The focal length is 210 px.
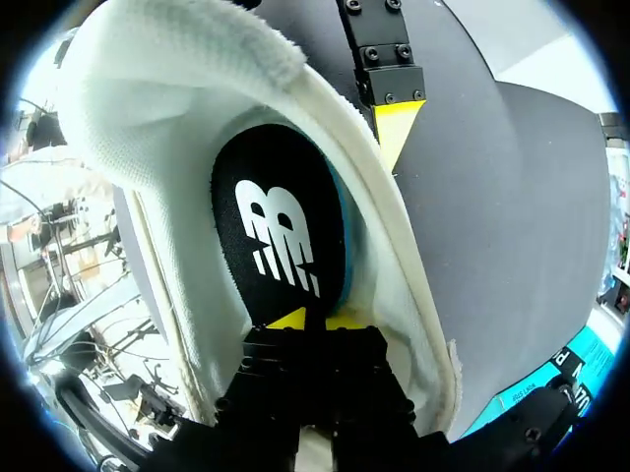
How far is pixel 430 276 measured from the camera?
117 mm

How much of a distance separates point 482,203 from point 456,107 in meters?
0.06

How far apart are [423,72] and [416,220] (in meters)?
0.10

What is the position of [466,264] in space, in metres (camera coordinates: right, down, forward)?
(0.098, 0.021, 0.111)

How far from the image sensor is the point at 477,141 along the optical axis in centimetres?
9.2

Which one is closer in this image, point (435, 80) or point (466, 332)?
point (435, 80)

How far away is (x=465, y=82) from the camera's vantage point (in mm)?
83

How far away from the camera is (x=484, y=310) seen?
11.4cm

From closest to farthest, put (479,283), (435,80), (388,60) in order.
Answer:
(388,60) < (435,80) < (479,283)

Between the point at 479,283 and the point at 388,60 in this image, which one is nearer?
the point at 388,60

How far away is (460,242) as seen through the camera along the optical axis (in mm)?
109

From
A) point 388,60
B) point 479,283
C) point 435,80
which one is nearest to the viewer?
point 388,60

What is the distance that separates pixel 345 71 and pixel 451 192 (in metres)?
0.10

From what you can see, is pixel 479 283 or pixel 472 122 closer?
pixel 472 122

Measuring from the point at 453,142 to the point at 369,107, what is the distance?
2.77 inches

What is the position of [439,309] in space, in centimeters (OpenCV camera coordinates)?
(8.5, 5.4, 12.0)

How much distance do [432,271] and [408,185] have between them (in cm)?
5.7

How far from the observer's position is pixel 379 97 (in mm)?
58

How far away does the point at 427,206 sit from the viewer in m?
0.11

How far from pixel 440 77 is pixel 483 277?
13.8 centimetres

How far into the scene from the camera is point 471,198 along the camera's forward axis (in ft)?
0.33

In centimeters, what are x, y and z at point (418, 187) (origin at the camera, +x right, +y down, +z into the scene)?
(5.8, -2.5, 10.7)

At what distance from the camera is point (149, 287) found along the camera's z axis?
0.562ft
